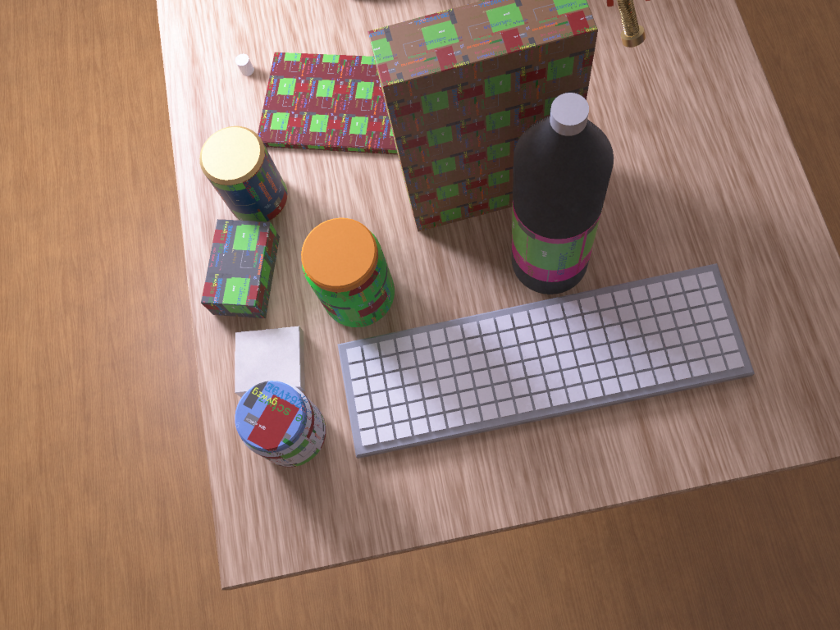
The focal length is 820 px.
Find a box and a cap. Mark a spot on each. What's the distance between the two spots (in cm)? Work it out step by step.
Box: at (269, 358), depth: about 91.8 cm
Cap: at (244, 65), depth: about 104.7 cm
Difference in the image plane: about 37.2 cm
Depth difference = 104.7 - 91.8 = 12.9 cm
Straight-line distance = sqrt(difference in the image plane^2 + depth difference^2) = sqrt(37.2^2 + 12.9^2) = 39.4 cm
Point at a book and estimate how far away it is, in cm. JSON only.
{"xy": [326, 105], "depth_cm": 102.8}
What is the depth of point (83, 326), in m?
1.79
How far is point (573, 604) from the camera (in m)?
1.51
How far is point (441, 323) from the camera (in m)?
0.92
